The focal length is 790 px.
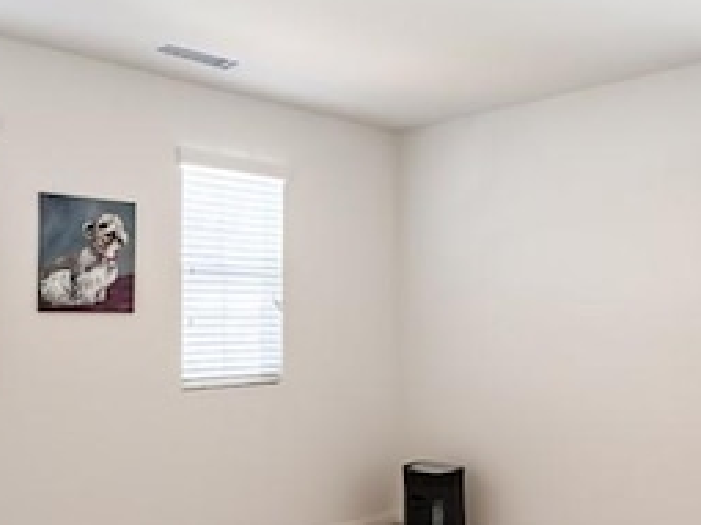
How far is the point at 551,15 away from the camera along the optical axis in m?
3.18

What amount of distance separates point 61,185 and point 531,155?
2394 mm

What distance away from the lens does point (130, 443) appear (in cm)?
409

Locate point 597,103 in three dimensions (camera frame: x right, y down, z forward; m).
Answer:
(1.33, -0.84, 4.12)

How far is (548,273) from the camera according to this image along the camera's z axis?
4.33 m

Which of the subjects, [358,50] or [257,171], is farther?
[257,171]

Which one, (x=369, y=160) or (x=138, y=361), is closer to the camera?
(x=138, y=361)

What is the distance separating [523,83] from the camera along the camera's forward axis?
4.16m

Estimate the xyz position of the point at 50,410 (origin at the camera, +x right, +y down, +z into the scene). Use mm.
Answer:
(-1318, 690, 3879)

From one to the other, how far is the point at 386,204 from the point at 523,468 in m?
1.93

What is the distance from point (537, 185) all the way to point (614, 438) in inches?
58.1

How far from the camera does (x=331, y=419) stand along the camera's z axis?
489cm

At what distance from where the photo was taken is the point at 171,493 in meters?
4.20

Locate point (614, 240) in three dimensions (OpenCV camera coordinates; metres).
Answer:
(1.39, -0.11, 3.98)

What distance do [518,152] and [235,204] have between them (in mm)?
1617

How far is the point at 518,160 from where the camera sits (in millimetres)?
4539

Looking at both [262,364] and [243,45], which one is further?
[262,364]

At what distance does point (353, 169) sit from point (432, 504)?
83.3 inches

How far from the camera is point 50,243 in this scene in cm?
392

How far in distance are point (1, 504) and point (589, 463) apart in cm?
278

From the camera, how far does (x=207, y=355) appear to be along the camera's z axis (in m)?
4.43
